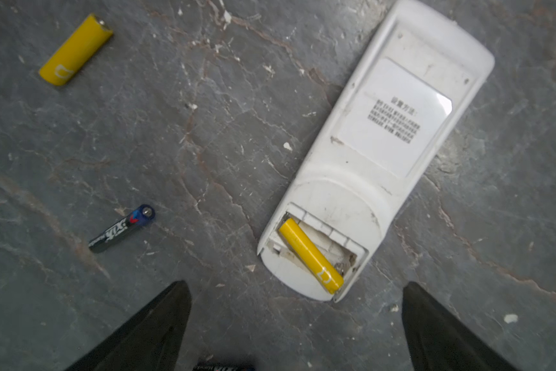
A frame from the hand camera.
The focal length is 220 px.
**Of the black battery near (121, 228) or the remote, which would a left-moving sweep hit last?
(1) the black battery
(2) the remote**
(1) the black battery

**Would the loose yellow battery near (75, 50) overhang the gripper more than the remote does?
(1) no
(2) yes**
(1) no

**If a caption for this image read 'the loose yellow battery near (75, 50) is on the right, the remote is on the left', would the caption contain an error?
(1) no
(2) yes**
(2) yes

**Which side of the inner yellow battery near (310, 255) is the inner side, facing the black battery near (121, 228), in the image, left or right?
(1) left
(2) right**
(1) left

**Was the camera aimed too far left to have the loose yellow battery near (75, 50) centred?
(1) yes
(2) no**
(2) no

